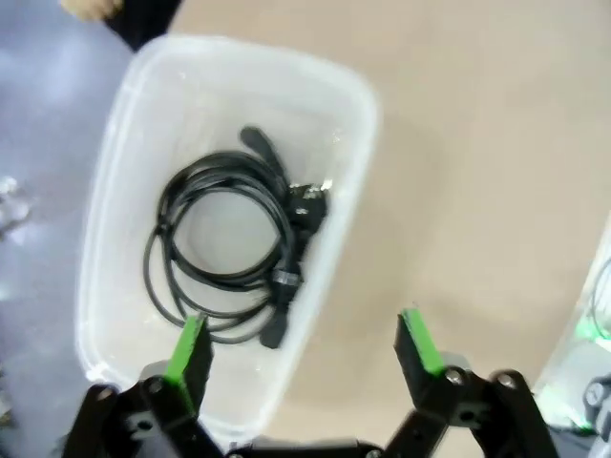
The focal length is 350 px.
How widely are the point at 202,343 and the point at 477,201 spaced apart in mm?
319

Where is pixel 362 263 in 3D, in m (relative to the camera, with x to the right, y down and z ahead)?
(0.062, 0.030, 0.362)

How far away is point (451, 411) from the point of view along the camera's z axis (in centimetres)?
8.0

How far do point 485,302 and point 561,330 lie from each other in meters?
0.132

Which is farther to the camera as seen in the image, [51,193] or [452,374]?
[51,193]

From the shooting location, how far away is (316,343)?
1.247 ft

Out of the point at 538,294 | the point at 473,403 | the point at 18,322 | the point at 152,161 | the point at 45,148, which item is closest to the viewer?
the point at 473,403

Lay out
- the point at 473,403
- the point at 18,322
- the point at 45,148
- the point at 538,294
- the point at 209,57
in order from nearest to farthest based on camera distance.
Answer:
the point at 473,403 < the point at 209,57 < the point at 538,294 < the point at 45,148 < the point at 18,322

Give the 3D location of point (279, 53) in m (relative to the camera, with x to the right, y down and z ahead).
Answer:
(-0.018, -0.133, 0.230)

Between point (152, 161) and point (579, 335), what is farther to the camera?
point (579, 335)

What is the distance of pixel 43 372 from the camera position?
157.9 centimetres

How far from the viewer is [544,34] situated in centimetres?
29.2

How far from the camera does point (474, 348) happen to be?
360 millimetres

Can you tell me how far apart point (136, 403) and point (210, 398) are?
36.5cm

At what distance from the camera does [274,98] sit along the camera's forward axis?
0.325 meters

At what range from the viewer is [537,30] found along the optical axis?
0.960 ft

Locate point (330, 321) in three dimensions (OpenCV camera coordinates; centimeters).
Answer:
(2.9, 9.5, 37.5)

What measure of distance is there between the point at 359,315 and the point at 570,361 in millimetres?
343

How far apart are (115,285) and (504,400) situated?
0.353 m

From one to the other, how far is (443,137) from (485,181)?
0.066 m

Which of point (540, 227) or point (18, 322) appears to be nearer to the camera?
point (540, 227)

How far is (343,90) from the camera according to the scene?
0.767 ft

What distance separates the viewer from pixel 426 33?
0.315m
